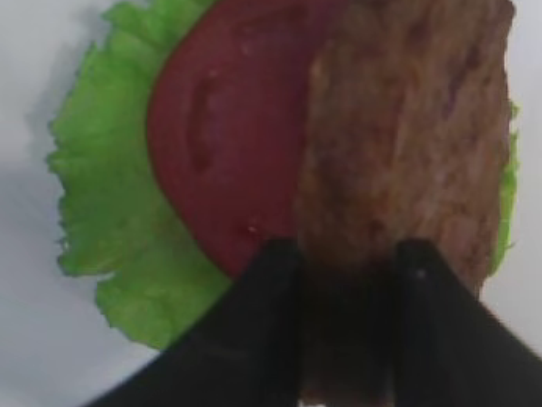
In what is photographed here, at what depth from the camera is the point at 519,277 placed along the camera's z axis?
0.723 feet

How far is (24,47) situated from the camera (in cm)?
21.8

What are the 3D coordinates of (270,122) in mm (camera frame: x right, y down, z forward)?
(0, -20, 190)

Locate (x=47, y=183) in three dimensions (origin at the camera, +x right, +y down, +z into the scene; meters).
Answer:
(-0.062, -0.006, 0.223)

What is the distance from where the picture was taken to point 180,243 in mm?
204

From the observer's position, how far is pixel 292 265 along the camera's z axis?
0.108 meters

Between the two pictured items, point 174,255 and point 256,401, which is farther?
point 174,255

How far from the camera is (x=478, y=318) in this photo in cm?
9.1

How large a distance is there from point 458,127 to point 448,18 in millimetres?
20

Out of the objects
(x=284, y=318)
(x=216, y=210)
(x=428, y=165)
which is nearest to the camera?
(x=284, y=318)

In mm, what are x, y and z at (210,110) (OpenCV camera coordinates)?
(-15, -23, 189)

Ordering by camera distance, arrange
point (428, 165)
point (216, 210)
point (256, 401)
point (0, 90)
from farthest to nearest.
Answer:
1. point (0, 90)
2. point (216, 210)
3. point (428, 165)
4. point (256, 401)

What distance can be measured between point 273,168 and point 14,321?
0.302ft

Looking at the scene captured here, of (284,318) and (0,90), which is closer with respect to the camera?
(284,318)

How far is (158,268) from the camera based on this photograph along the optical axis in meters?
0.208

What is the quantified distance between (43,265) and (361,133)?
14.4 centimetres

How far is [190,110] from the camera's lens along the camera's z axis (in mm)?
189

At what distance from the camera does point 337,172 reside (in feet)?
0.363

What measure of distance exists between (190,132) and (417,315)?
10.7 cm

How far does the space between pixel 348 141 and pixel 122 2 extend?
10.6 centimetres

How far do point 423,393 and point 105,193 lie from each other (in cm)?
13.0

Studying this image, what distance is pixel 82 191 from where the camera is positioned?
0.675 ft

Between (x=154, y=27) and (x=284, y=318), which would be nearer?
(x=284, y=318)
